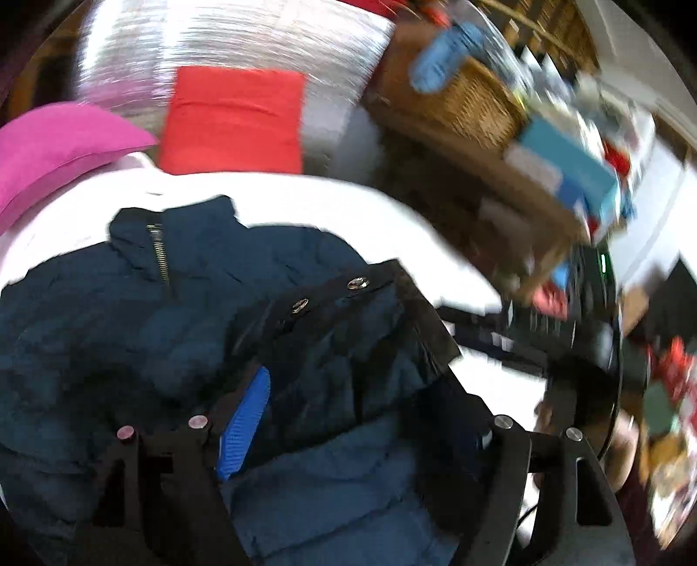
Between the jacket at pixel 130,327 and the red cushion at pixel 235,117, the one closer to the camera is the jacket.
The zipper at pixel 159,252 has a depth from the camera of 23.9 cm.
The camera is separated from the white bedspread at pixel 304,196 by 53.6 cm.
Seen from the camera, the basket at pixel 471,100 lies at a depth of 48.0 cm.
